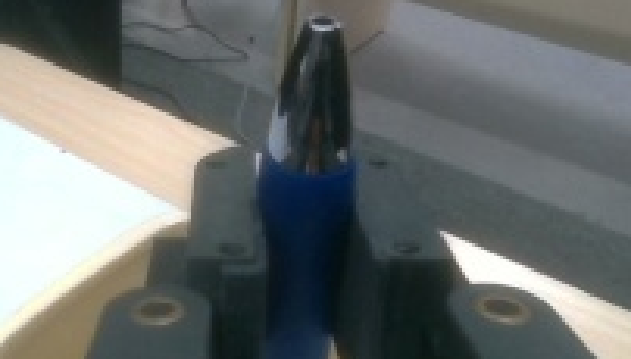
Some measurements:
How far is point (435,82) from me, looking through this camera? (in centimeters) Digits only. 196.0
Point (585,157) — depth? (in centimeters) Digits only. 174.0
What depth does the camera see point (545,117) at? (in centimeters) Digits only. 188.0
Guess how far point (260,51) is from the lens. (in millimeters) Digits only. 1992
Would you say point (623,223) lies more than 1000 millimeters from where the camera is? Yes
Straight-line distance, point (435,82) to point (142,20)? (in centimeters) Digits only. 91.7
